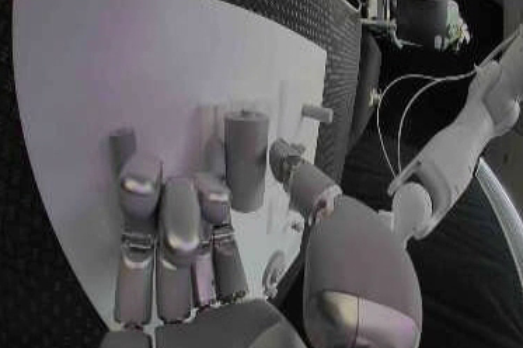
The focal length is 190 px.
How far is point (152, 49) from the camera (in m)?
0.090
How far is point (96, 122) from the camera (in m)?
0.078
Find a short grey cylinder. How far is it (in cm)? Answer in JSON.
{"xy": [247, 132], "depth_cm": 12.4}
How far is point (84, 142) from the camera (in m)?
0.075
